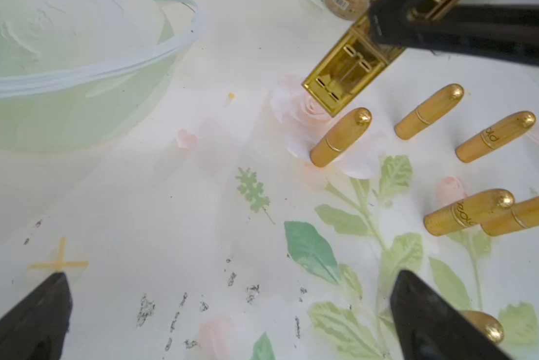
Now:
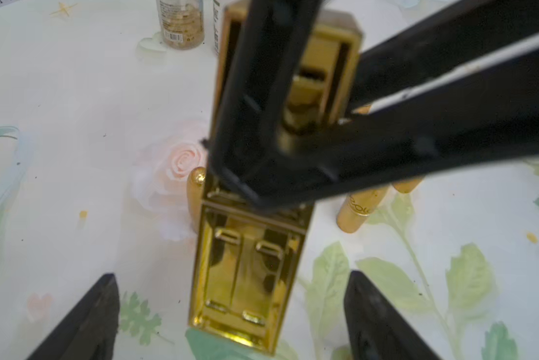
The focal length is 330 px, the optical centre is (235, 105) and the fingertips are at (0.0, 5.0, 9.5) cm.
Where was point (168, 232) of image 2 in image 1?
[290, 146]
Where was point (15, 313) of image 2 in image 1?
[168, 134]
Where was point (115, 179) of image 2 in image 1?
[261, 85]
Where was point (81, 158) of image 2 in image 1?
[238, 54]
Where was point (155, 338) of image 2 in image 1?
[262, 211]
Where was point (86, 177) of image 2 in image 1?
[239, 71]
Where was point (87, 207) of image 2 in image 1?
[235, 92]
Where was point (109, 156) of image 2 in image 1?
[260, 65]
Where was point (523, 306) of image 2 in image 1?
out of view
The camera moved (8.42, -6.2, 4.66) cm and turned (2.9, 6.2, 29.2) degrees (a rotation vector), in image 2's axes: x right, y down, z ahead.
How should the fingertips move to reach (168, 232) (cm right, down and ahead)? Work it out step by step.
Match in image 1: (290, 146)
Lens distortion: small
With the camera's turn undone = (290, 146) rotated by (-2.9, -6.2, -29.2) degrees = (272, 139)
Parallax in x = 272 - 168 = 104 px
Pixels from centre = 272 - 235 = 37 px
Depth = (focal length * move right - pixels from centre * move ahead) / parallax = (330 * 8.42 - 37 * 4.66) / 104 = (2778.6 - 172.42) / 104 = 2606.18 / 104 = 25.1 cm
Right of the camera: about -5.1 cm
Down from the camera: about 9.0 cm
From the fingertips = (right, down, depth) - fingertips = (-5.1, 9.0, 25.1) - (0.0, 5.0, 9.5) = (-5.1, 4.0, 15.6) cm
Is that point where the fingertips would close? no
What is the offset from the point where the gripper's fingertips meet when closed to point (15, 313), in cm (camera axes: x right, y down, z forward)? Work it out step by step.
Match in image 1: (168, 134)
Lens distortion: small
With the camera's turn undone = (168, 134) rotated by (-2.9, -6.2, -29.2) degrees = (159, 190)
Parallax in x = 159 - 15 = 144 px
Pixels from centre = 159 - 235 = -76 px
Depth = (focal length * move right - pixels from centre * move ahead) / parallax = (330 * 8.42 - (-76) * 4.66) / 144 = (2778.6 - (-354.16)) / 144 = 3132.76 / 144 = 21.8 cm
Right of the camera: about -14.6 cm
Down from the camera: about 12.9 cm
From the fingertips = (right, down, depth) - fingertips = (-14.6, 12.9, 21.8) - (0.0, 5.0, 9.5) = (-14.6, 7.9, 12.3) cm
Is that point where the fingertips would close? no
